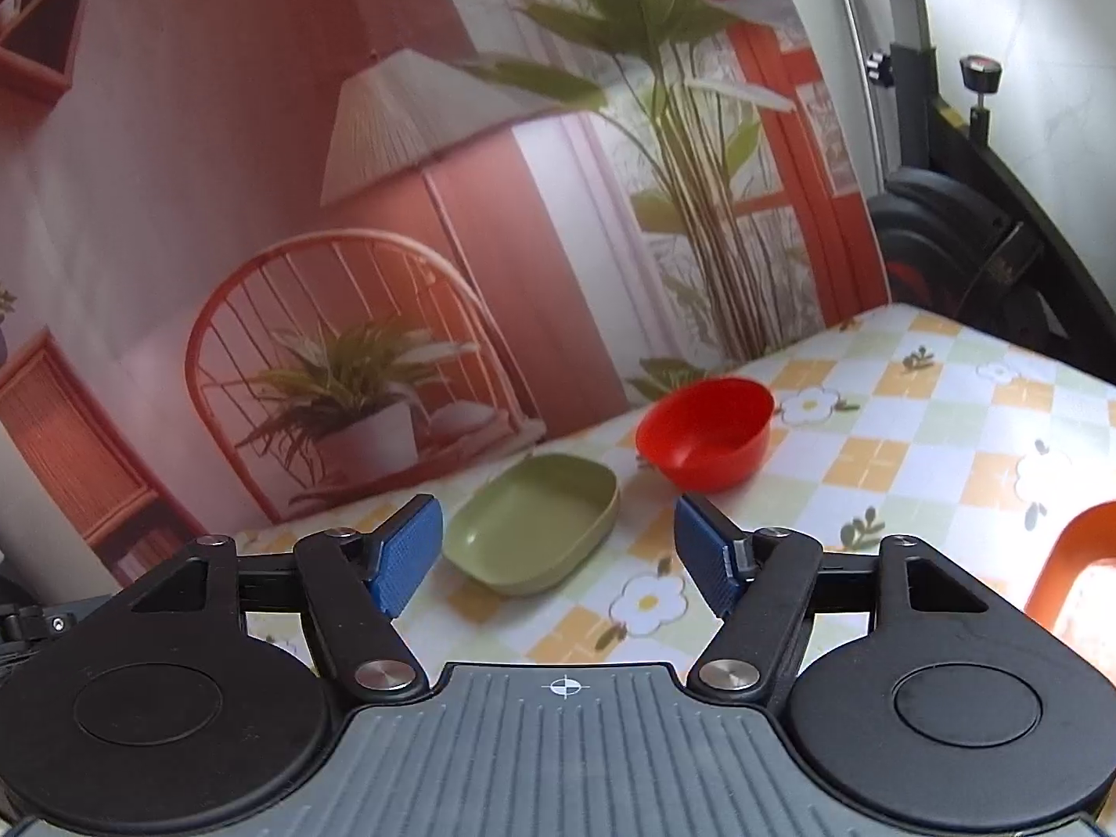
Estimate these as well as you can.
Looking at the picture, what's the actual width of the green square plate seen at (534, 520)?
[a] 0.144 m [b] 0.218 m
[a] 0.144 m
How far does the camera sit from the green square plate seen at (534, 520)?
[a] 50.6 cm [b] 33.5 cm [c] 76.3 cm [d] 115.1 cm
[a] 50.6 cm
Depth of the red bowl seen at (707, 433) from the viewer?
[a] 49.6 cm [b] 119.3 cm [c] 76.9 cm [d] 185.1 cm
[a] 49.6 cm
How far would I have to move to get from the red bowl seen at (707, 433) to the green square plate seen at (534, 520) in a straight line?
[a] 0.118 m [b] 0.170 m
[b] 0.170 m
